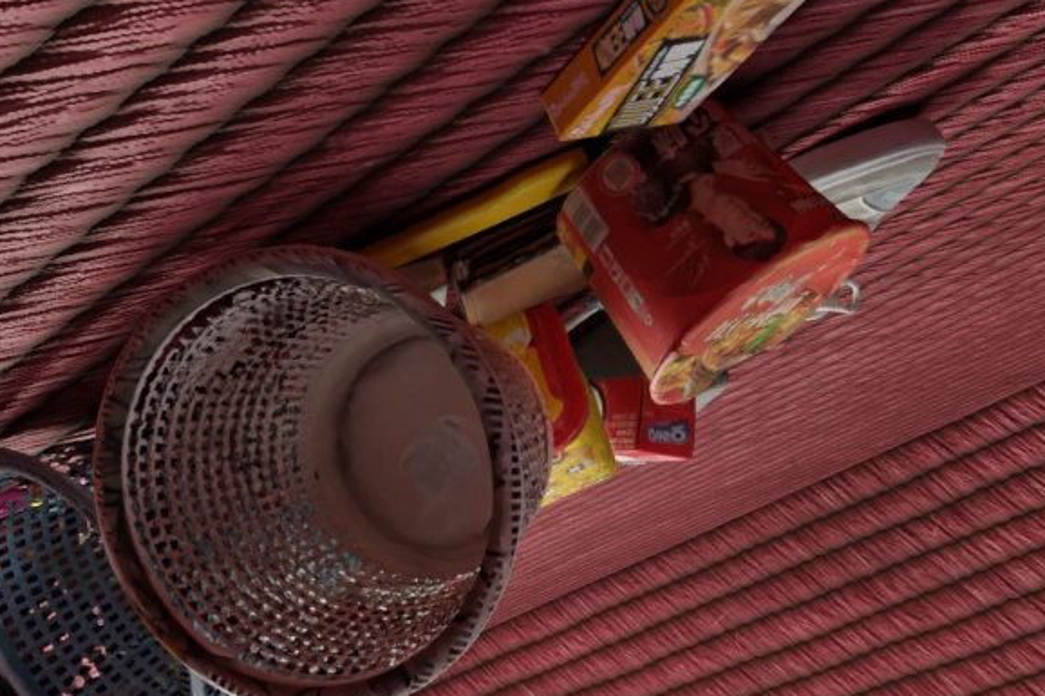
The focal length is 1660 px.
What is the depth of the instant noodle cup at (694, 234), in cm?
86.4
